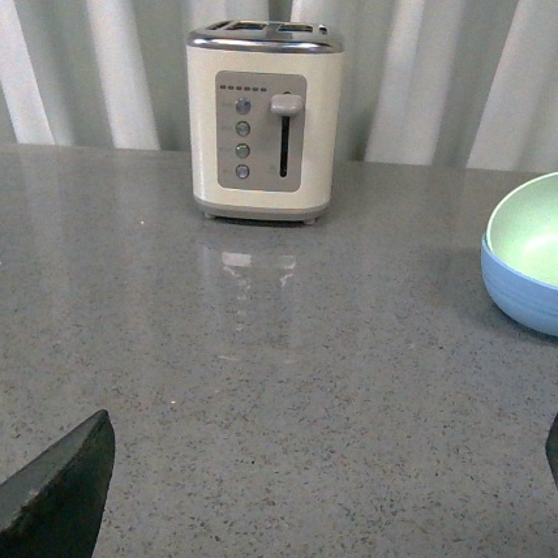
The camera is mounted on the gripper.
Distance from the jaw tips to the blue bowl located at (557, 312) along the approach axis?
23.3 cm
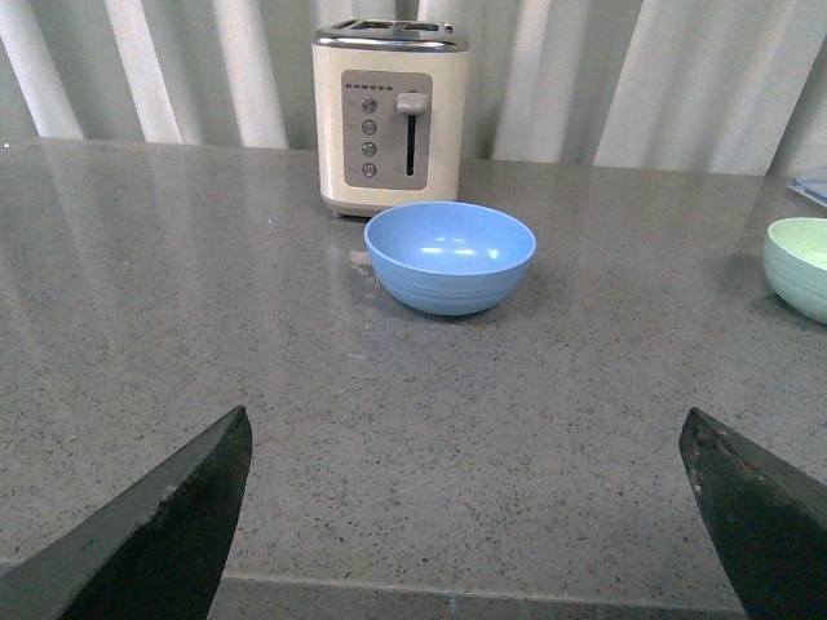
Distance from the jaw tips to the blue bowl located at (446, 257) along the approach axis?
35.3 cm
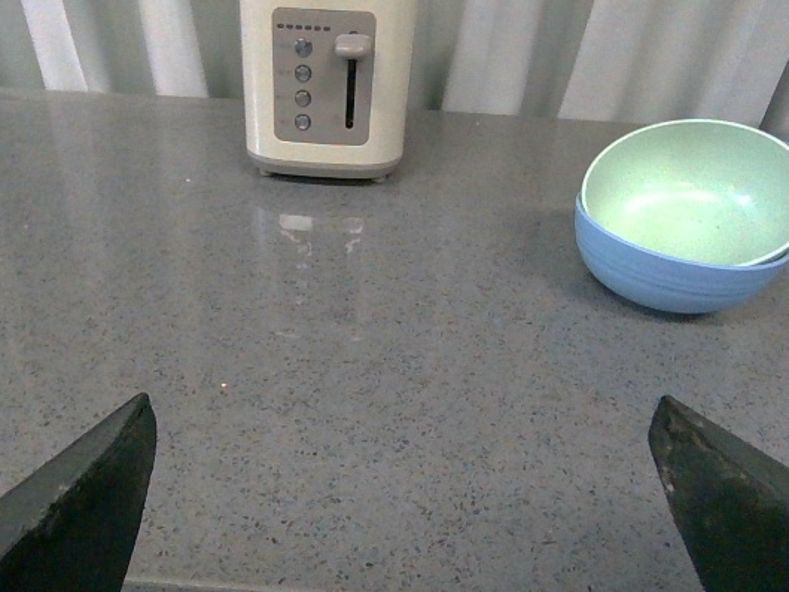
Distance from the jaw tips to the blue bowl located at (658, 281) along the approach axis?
23.3 cm
